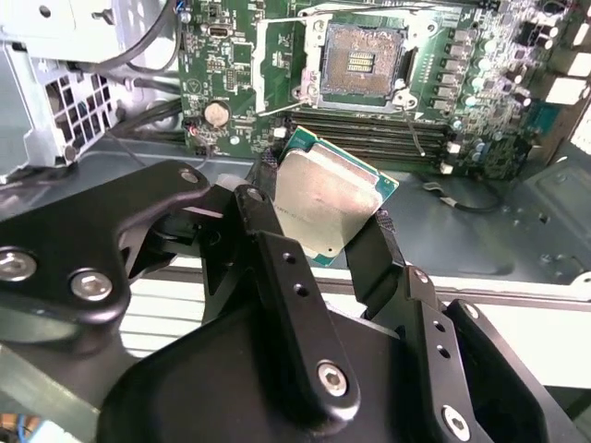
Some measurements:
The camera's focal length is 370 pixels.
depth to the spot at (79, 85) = 10 inches
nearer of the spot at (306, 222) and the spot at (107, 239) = the spot at (107, 239)
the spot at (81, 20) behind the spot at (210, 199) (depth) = 3 inches
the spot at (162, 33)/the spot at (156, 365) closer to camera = the spot at (156, 365)
